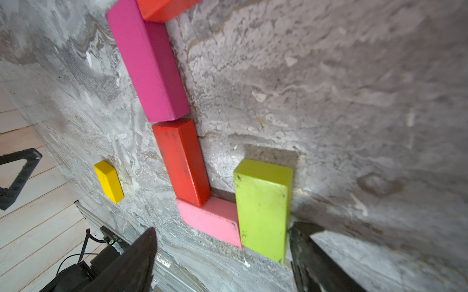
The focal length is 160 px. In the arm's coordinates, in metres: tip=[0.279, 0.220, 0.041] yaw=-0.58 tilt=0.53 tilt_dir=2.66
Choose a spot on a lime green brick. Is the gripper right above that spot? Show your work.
Lime green brick: pixel (261, 210)
Where the gripper would land: (237, 216)
Gap right in the image ≈ 0.015 m
Gap up in the image ≈ 0.015 m
Image right, in the arm's axes = (cos(yaw), sin(yaw)) = (cos(-0.58), sin(-0.58)) = (0.836, -0.548)
Image up, in the arm's axes = (-sin(yaw), cos(yaw)) = (0.548, 0.836)
Move = gap right × image right + gap up × image up = 0.015 × (0.836, -0.548) + 0.015 × (0.548, 0.836) = (0.021, 0.004) m
Target = tip + move = (0.279, 0.220) + (0.021, 0.004) = (0.300, 0.224) m
Distance to move = √(0.021² + 0.004²) = 0.021 m
Lined up (within 0.02 m)? 0.021 ≥ 0.02, so no
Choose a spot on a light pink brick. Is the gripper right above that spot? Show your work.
Light pink brick: pixel (210, 220)
Where the gripper would land: (237, 216)
Gap right in the image ≈ -0.022 m
Gap up in the image ≈ -0.018 m
Image right, in the arm's axes = (cos(yaw), sin(yaw)) = (cos(-0.58), sin(-0.58)) = (0.836, -0.548)
Image up, in the arm's axes = (-sin(yaw), cos(yaw)) = (0.548, 0.836)
Move = gap right × image right + gap up × image up = -0.022 × (0.836, -0.548) + (-0.018) × (0.548, 0.836) = (-0.028, -0.003) m
Target = tip + move = (0.279, 0.220) + (-0.028, -0.003) = (0.251, 0.217) m
Distance to move = √((-0.028)² + (-0.003)²) = 0.028 m
Lined up (within 0.02 m)? 0.028 ≥ 0.02, so no
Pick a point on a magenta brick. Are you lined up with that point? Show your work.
Magenta brick: pixel (149, 63)
Where the gripper would land: (237, 216)
Gap right in the image ≈ -0.054 m
Gap up in the image ≈ 0.083 m
Image right, in the arm's axes = (cos(yaw), sin(yaw)) = (cos(-0.58), sin(-0.58)) = (0.836, -0.548)
Image up, in the arm's axes = (-sin(yaw), cos(yaw)) = (0.548, 0.836)
Move = gap right × image right + gap up × image up = -0.054 × (0.836, -0.548) + 0.083 × (0.548, 0.836) = (0.000, 0.099) m
Target = tip + move = (0.279, 0.220) + (0.000, 0.099) = (0.279, 0.319) m
Distance to move = √(0.000² + 0.099²) = 0.099 m
Lined up (within 0.02 m)? 0.099 ≥ 0.02, so no
